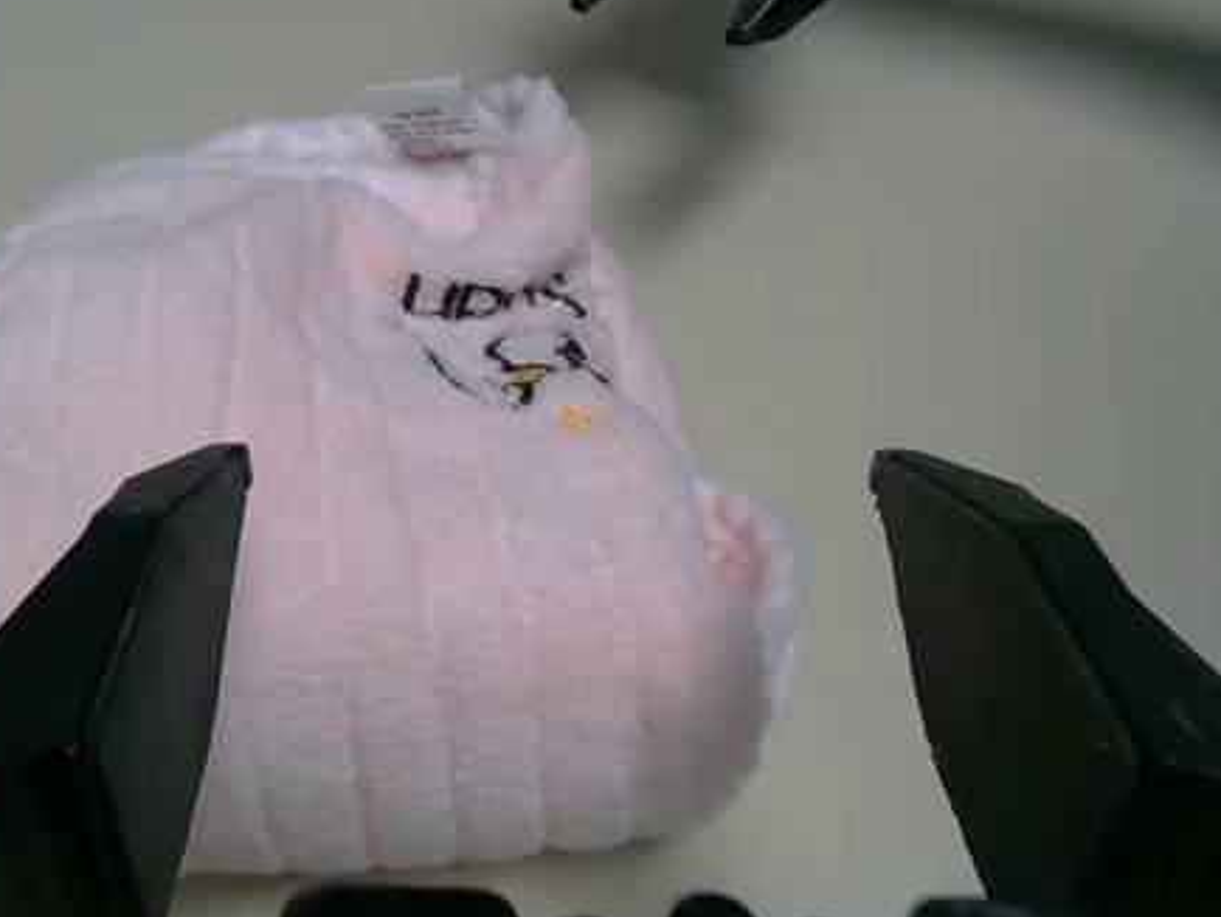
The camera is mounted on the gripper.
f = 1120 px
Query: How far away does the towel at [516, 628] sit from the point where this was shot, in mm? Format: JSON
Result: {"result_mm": 164}
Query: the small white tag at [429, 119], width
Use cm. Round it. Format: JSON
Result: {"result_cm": 2}
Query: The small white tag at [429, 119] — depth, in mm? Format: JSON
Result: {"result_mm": 247}
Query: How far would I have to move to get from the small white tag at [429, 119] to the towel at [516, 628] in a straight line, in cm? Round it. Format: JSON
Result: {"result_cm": 13}
